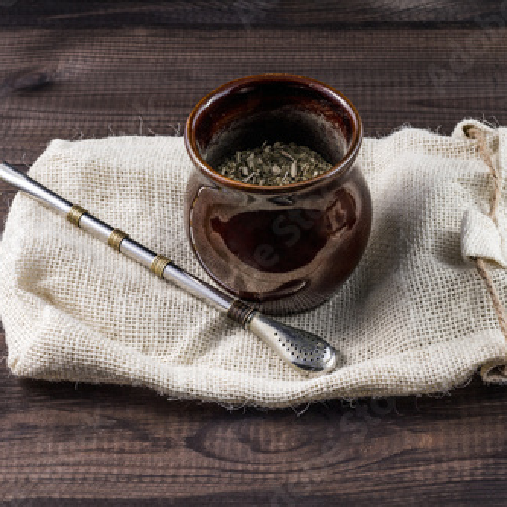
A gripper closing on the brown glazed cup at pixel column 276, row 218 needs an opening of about 8.0 centimeters.
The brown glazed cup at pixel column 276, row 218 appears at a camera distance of 53.9 centimeters.
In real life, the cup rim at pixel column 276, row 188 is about 7.5 centimeters long.
